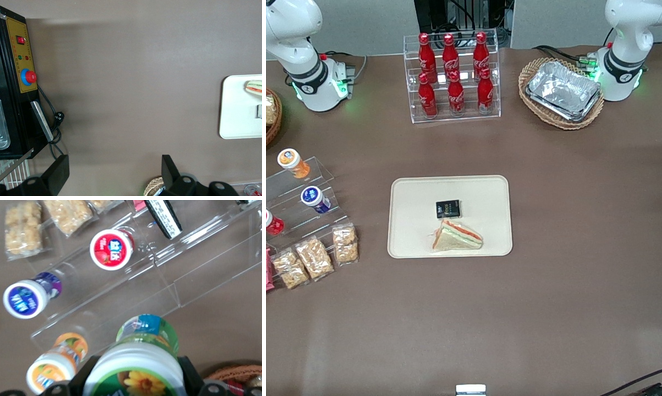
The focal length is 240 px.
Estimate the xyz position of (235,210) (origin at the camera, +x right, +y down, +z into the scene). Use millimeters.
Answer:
(205, -172, 433)

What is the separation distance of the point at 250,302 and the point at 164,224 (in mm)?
287

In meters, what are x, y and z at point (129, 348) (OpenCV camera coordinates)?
(-0.001, 0.026, 0.126)

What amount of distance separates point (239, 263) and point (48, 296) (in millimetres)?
367

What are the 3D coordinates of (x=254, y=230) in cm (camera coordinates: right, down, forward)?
(24.7, -13.5, 44.1)

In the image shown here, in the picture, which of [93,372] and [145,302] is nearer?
[93,372]

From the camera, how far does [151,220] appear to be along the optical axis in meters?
0.459

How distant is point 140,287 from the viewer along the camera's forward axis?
19.82 inches

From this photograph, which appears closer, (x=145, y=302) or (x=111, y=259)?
(x=111, y=259)

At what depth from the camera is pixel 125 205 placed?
0.453m

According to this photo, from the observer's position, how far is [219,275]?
47.5 centimetres

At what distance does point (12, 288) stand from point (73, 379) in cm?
27.3

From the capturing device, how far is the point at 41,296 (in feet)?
1.161

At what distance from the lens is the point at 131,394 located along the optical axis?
12.0cm

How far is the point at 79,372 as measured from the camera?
130mm

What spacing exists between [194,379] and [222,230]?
0.405 meters

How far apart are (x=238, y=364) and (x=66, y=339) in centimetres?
39.2

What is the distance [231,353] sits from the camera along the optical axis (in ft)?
1.719

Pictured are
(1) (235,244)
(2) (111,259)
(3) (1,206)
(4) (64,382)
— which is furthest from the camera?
(3) (1,206)

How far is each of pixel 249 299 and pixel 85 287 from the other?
14.02 inches

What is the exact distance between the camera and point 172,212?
0.320m

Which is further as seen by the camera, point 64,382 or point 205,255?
point 205,255

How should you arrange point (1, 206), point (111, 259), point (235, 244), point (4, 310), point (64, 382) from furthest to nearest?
point (4, 310), point (1, 206), point (235, 244), point (111, 259), point (64, 382)
